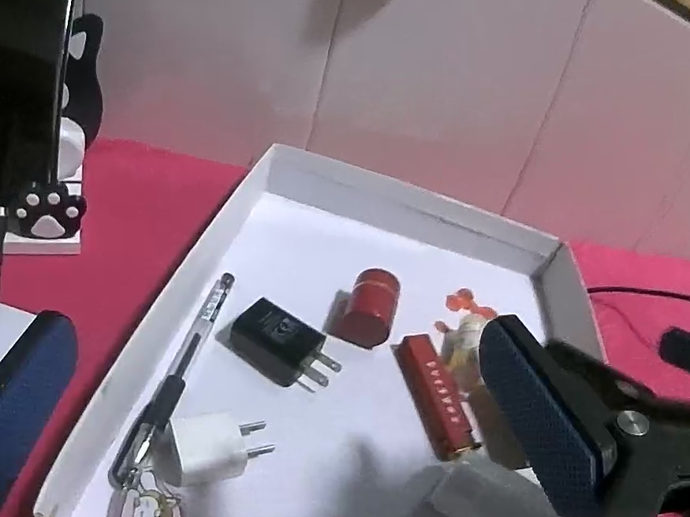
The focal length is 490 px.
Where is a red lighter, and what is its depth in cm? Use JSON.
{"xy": [438, 397], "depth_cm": 23.0}
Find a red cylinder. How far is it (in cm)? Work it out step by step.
Position in the image: (367, 306)
Edge pixels: (347, 296), (393, 319)
Size in pixels = sqrt((393 - 347)**2 + (319 - 296)**2) = 51 px
True size ~ 2.9 cm
Distance = focal length * true size / size in pixels = 490 * 2.9 / 51 = 27.9 cm
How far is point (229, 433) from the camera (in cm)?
18.2
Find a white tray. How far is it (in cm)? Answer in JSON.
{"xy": [164, 306], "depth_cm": 22.6}
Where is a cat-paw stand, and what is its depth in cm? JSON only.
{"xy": [49, 211], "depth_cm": 26.2}
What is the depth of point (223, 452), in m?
0.17
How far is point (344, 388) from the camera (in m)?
0.24
